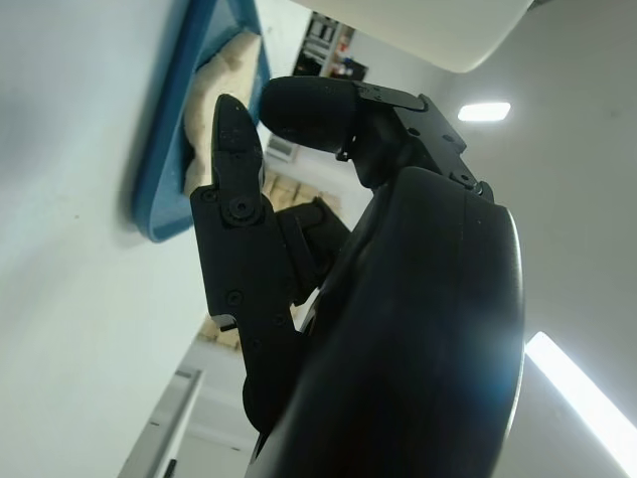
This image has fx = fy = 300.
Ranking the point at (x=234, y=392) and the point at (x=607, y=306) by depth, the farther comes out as the point at (x=234, y=392).
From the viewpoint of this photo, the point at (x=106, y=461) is 33 cm away.
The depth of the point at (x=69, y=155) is 11 cm.
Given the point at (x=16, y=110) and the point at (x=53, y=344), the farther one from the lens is the point at (x=53, y=344).
